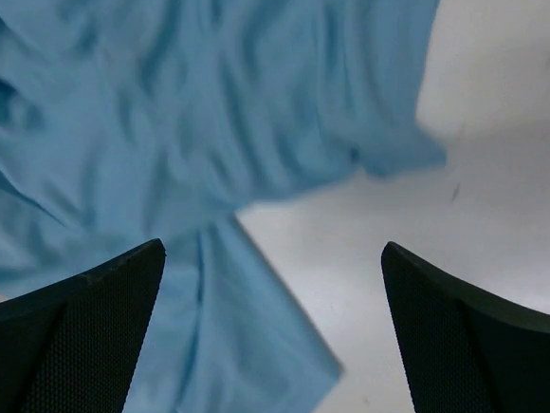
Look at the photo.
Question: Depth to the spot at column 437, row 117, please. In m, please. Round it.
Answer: Approx. 0.21 meters.

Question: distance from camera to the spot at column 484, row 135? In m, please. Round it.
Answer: Approx. 0.21 meters.

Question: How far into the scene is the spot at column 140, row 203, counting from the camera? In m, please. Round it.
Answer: Approx. 0.28 meters.

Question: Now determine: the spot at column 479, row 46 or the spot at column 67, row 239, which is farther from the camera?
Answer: The spot at column 67, row 239.

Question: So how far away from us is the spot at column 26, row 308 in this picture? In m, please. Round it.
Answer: Approx. 0.08 meters.

